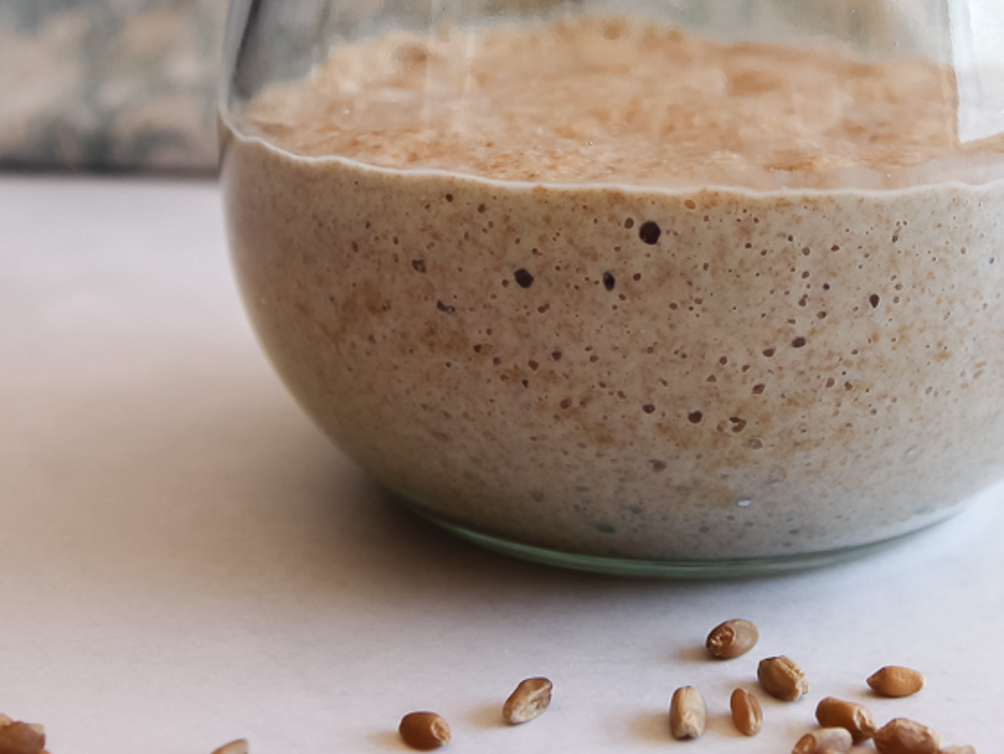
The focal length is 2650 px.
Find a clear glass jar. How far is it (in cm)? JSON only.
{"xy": [690, 141], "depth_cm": 30.6}
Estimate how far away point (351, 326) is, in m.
0.30
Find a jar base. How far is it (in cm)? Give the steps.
Pixel: (679, 569)
Opposite edges: (405, 502), (958, 511)
Span in the image = √((958 − 405)² + (511 − 502)²) = 553 px
True span ≈ 6.6 cm
Depth = focal length × true span / span in the image = 2650 × 6.6 / 553 = 31.6 cm
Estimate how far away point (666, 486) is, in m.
0.30
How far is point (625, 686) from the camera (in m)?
0.29
